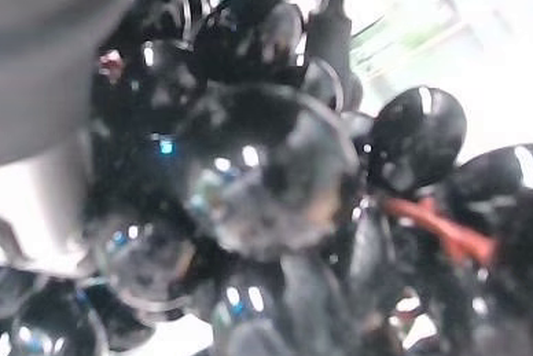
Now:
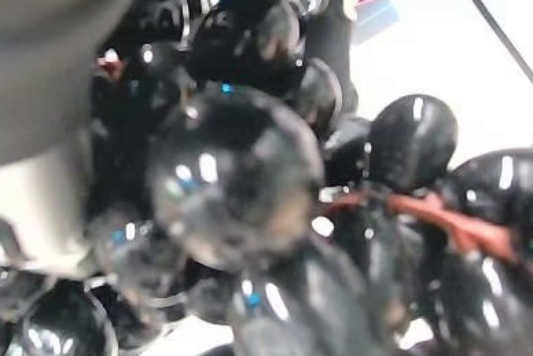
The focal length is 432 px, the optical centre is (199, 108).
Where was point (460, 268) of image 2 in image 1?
on the gripper
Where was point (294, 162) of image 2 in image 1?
moved
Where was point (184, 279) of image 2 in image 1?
on the gripper
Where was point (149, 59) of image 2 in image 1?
moved
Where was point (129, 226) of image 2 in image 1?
moved
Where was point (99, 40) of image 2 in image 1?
on the gripper
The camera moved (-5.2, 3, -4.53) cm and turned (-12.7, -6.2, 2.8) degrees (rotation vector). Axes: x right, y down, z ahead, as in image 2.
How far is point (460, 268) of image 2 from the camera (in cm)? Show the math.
Same point in image 1: it moves with the camera, so can't triangulate
Estimated depth ~ 9.2 cm
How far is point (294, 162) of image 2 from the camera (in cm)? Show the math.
Same point in image 1: it moved, so can't triangulate
Estimated depth ~ 8.8 cm
